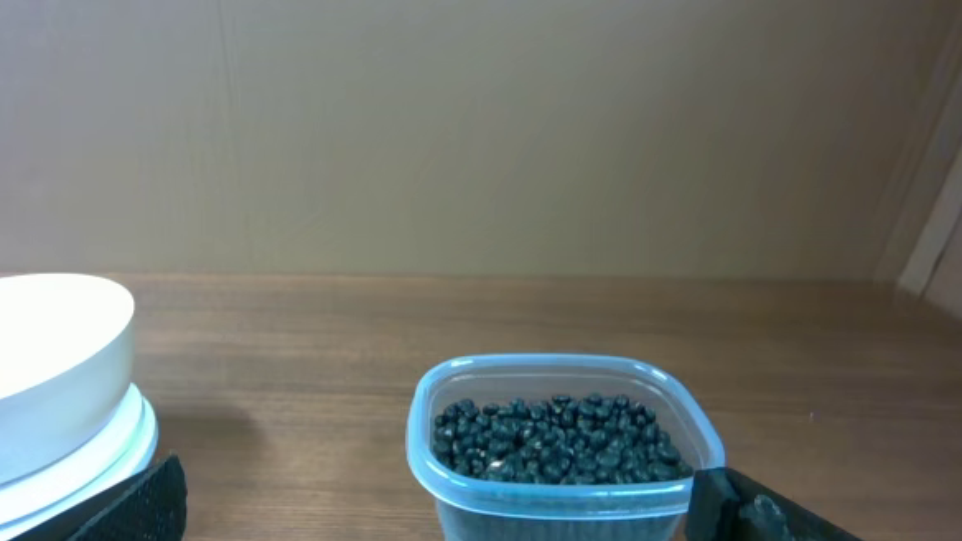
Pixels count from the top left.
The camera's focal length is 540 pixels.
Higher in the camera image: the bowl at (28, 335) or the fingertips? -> The bowl at (28, 335) is higher in the camera image.
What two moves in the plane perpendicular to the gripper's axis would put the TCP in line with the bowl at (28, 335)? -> Aligning the claw with the bowl at (28, 335) in gripper coordinates takes 0.295 metres to the left and 0.108 metres down.
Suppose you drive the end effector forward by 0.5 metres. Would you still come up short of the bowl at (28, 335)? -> no
